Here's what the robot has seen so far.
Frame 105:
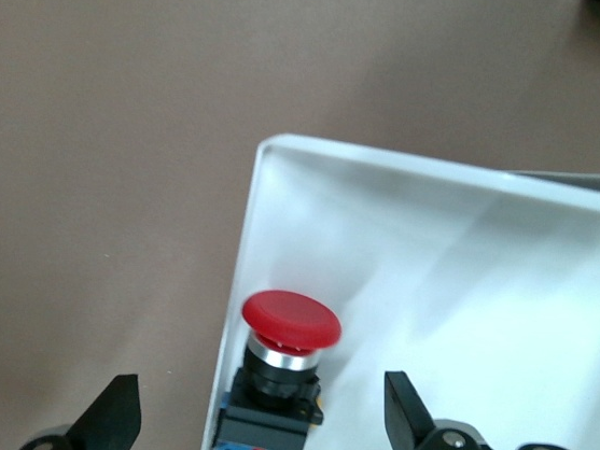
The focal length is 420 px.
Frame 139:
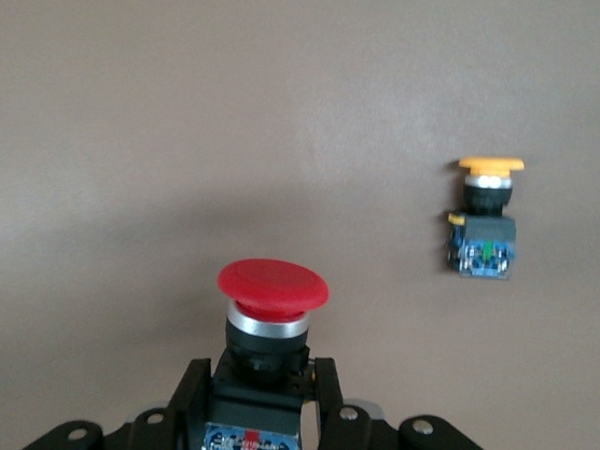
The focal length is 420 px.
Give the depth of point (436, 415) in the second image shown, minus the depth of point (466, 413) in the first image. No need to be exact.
13 cm
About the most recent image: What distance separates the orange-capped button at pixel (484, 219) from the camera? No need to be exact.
about 27 cm
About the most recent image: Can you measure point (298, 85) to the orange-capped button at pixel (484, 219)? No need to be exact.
about 15 cm
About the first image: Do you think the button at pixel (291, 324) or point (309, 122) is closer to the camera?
the button at pixel (291, 324)
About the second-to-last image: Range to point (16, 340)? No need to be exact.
about 33 cm
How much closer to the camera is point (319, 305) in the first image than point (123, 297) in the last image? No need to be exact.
15 cm
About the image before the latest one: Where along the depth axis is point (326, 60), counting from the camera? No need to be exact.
about 30 cm
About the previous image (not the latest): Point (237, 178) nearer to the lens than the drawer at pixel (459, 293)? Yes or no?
no
